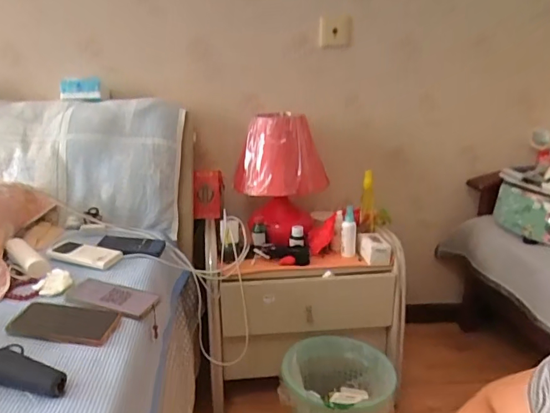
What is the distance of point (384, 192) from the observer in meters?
1.498

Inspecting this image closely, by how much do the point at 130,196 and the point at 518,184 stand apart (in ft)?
3.512

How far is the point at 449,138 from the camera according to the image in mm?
1541

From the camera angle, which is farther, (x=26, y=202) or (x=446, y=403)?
(x=446, y=403)

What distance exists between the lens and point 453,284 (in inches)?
63.36

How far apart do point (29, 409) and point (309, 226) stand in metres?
0.856

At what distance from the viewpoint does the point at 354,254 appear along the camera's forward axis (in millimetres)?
1200

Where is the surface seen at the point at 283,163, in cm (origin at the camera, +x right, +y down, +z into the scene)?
(2.0, -11.4, 118.2)

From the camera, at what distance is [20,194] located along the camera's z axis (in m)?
0.987

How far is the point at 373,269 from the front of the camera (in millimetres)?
1153

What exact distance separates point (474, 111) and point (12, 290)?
1422mm

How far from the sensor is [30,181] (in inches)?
42.05

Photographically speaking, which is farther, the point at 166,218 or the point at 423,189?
the point at 423,189

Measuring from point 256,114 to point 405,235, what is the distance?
26.72 inches

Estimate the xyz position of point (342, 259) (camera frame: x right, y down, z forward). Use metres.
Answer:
(0.175, 0.138, 1.183)

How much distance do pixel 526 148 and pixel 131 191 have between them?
1268mm

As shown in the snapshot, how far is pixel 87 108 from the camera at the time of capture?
3.852 feet

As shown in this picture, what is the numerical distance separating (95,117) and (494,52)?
121.8cm

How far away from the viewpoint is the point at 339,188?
138.0 centimetres

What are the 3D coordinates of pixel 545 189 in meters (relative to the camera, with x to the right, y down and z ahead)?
(0.703, -0.044, 1.218)

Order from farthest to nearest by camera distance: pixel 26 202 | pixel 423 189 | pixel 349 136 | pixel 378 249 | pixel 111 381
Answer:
pixel 423 189, pixel 349 136, pixel 378 249, pixel 26 202, pixel 111 381

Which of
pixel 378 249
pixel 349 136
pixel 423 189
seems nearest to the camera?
pixel 378 249

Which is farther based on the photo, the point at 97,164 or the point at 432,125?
the point at 432,125
